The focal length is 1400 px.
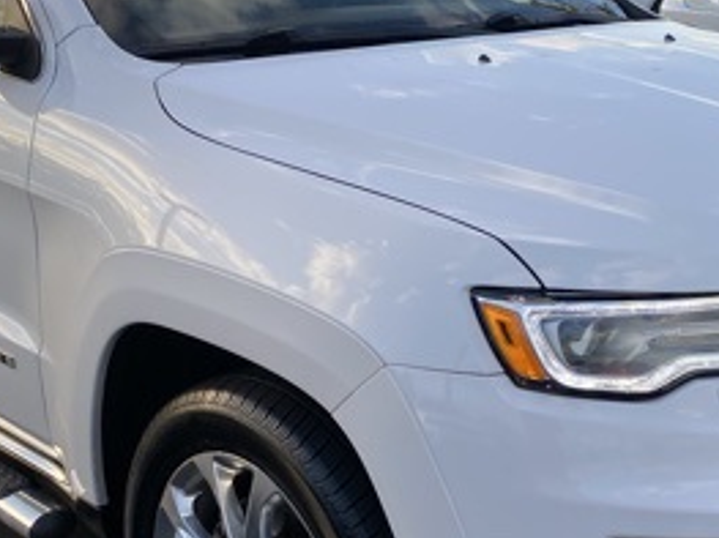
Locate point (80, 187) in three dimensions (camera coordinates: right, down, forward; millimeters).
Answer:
(-544, -159, 2739)

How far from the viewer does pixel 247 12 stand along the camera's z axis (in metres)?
3.11

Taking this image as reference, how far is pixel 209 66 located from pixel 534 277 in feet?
3.37

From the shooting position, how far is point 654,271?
2053 millimetres

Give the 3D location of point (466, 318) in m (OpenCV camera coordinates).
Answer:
(0.16, 0.07, 2.05)

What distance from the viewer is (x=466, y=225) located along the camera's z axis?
2.13 metres

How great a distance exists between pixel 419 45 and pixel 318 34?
0.22 meters

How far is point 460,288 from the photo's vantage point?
207 centimetres

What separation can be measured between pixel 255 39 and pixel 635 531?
1.50m

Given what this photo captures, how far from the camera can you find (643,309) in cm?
204

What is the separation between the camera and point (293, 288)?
7.37 ft

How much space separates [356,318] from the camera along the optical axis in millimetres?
2139

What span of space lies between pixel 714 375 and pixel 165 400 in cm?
121

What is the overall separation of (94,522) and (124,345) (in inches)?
18.3

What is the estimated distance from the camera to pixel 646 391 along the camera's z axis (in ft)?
6.62

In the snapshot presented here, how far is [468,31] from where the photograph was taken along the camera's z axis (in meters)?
3.32

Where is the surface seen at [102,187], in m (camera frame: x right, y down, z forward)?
(-0.49, -0.16, 2.68)
